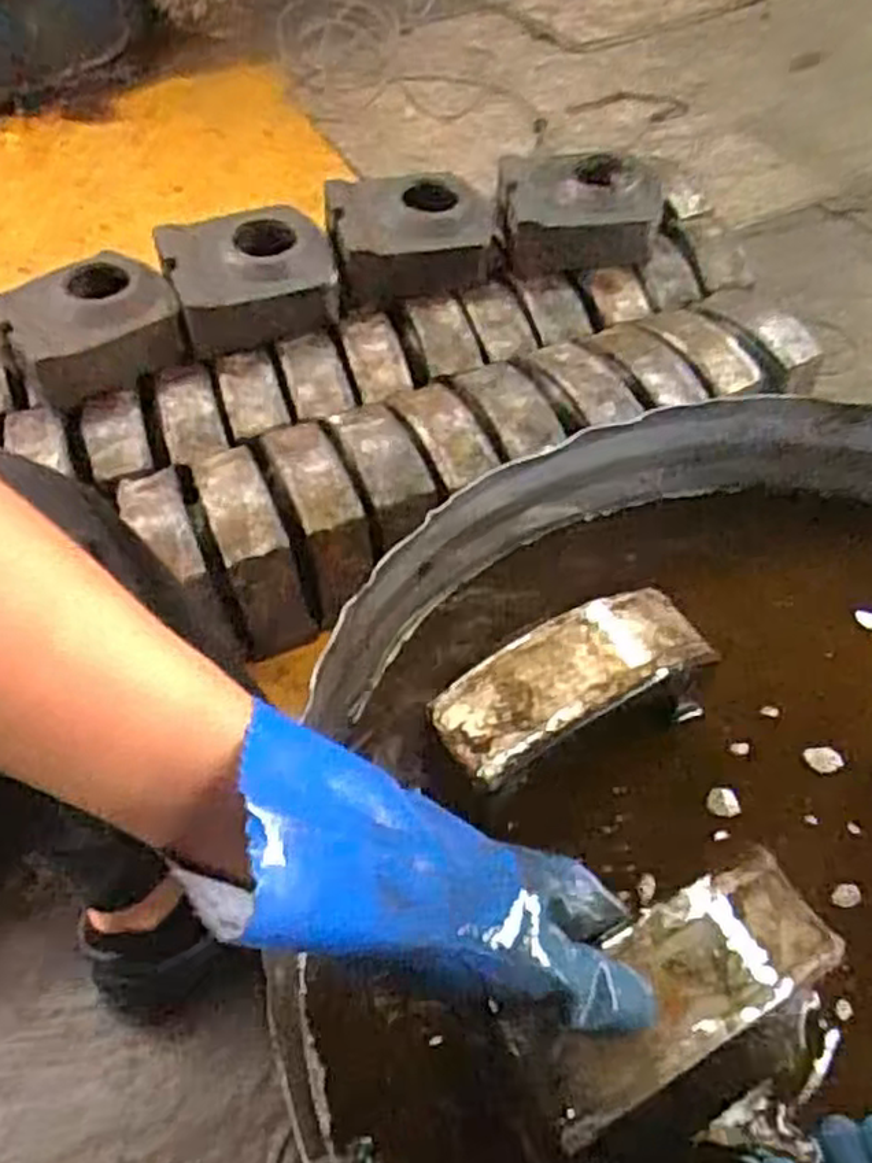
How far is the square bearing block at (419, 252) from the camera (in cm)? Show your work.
Endpoints: (328, 234), (494, 234)
Physical size ≈ 20.3 cm
Size in the image = 494 − 328 = 166 px
Focal length ≈ 930 px
Depth = focal length × physical size ÷ size in the image = 930 × 20.3 ÷ 166 = 113.7 cm
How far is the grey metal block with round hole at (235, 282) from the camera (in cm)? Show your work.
Endpoints: (176, 295), (335, 263)
Physical size ≈ 18.7 cm
Size in the image = √((335 − 176)² + (295 − 263)²) = 162 px
Depth = focal length × physical size ÷ size in the image = 930 × 18.7 ÷ 162 = 107.4 cm
